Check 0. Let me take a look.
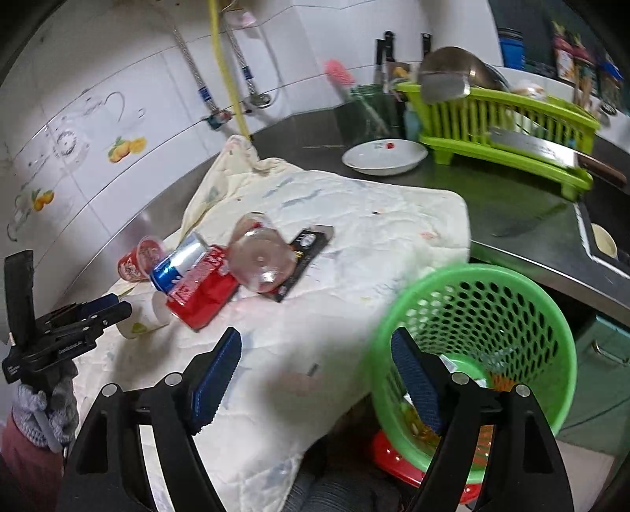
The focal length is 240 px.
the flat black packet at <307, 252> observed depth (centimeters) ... 30.9
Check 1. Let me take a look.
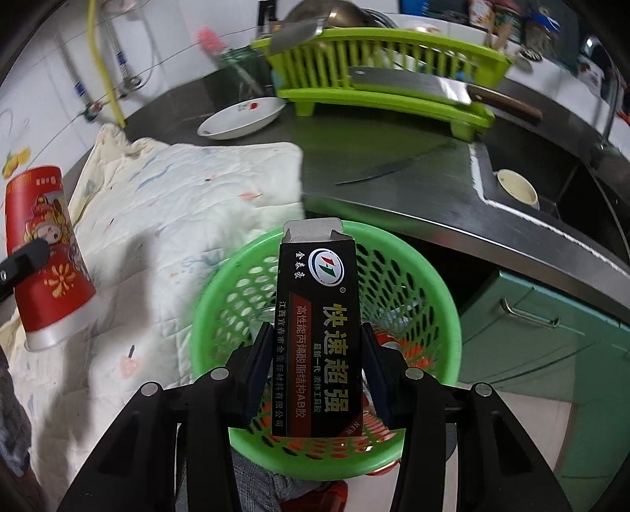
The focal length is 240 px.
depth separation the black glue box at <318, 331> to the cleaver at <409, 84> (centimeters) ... 15.0
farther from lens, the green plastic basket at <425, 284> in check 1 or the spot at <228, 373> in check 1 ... green plastic basket at <425, 284> in check 1
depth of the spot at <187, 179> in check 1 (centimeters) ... 32.0
